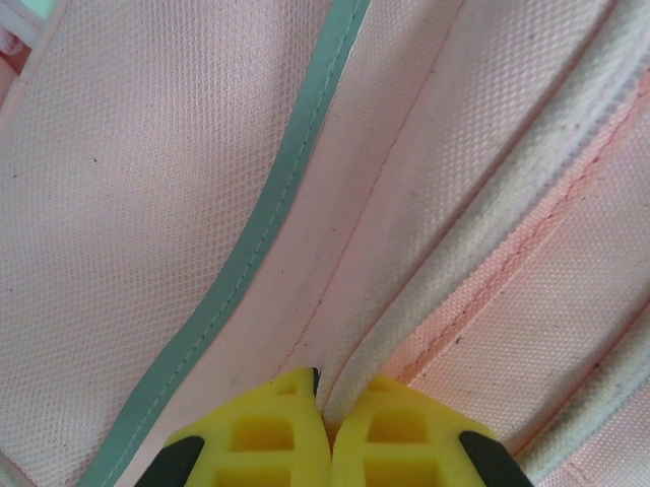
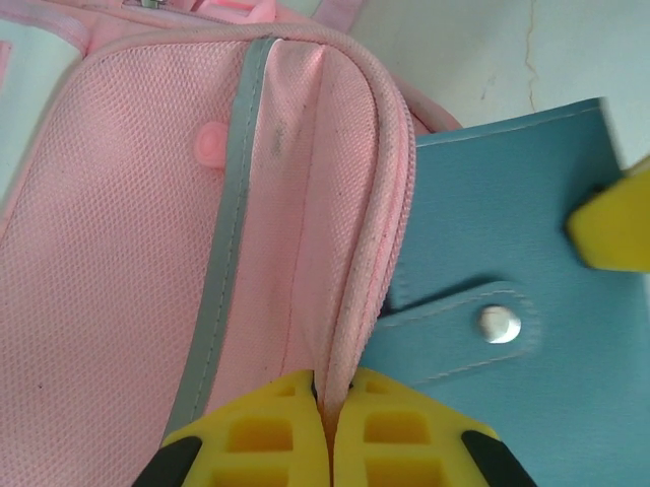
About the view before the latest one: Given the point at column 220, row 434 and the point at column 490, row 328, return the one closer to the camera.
The point at column 220, row 434.
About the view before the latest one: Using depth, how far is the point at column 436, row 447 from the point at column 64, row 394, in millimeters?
117 mm.
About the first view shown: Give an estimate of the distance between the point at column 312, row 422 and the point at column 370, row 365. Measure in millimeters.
14 mm.
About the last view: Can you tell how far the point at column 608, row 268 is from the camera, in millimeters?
103 mm.
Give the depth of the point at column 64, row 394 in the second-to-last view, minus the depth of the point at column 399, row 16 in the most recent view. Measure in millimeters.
-148 mm.
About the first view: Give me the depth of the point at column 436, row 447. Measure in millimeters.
59 mm.
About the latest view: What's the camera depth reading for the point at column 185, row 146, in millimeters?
135 mm.
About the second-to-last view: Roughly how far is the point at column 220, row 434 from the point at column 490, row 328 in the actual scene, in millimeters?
60 mm.
